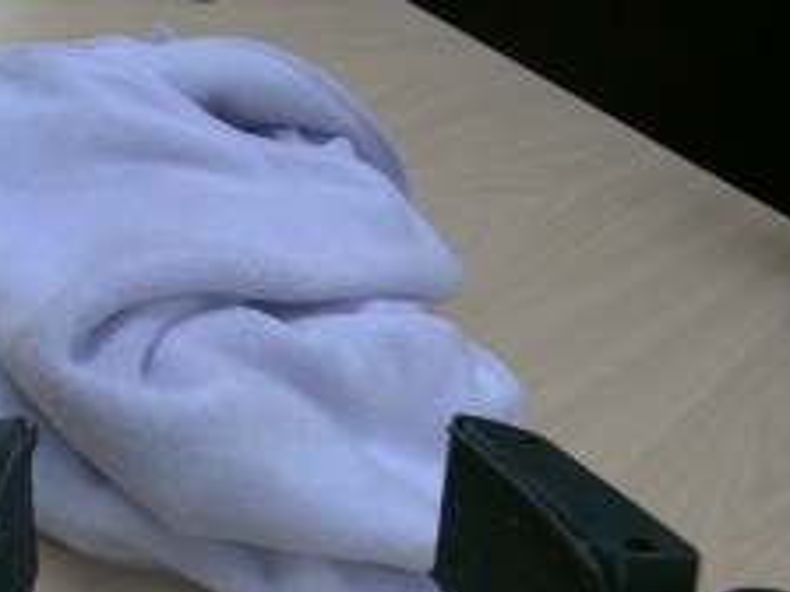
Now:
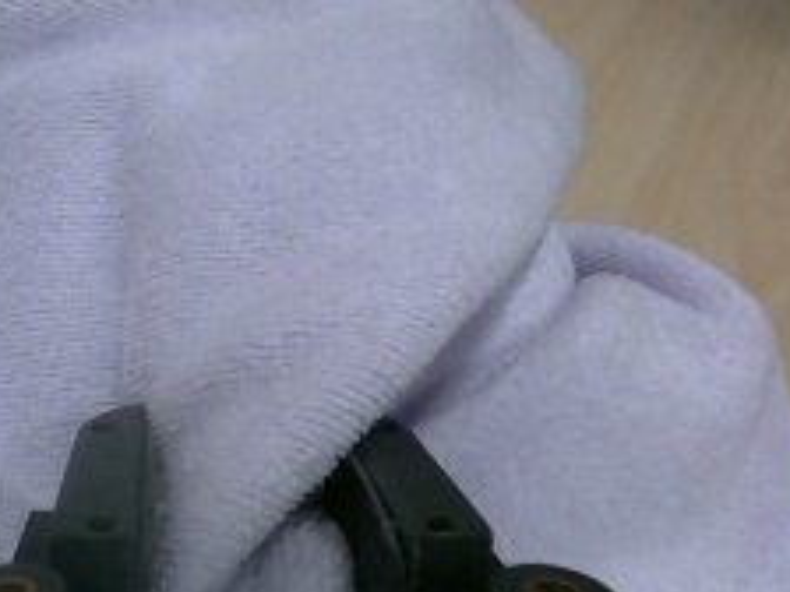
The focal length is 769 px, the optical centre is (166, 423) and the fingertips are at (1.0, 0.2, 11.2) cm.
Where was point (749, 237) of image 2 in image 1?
[767, 461]
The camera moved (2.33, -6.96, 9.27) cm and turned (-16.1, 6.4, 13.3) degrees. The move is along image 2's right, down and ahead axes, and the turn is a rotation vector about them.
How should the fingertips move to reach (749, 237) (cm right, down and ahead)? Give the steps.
Match in image 1: (767, 461)
Lens distortion: small
Corrected for the turn = (767, 461) rotated by (16.1, -6.4, -13.3) degrees = (633, 121)
Shift in x = 633 - 749 = -116 px
Pixels from centre = 633 - 166 = 467 px
Depth = (focal length * move right - pixels from centre * move ahead) / shift = (769 * 2.33 - 467 * 9.27) / (-116) = (1791.77 - 4329.09) / (-116) = -2537.32 / (-116) = 21.9 cm
Right of the camera: about 16.8 cm
Down from the camera: about -5.4 cm
From the fingertips = (right, down, depth) - fingertips = (16.8, -5.4, 21.9) - (1.0, 0.2, 11.2) = (15.8, -5.6, 10.7) cm
Between the fingers? no
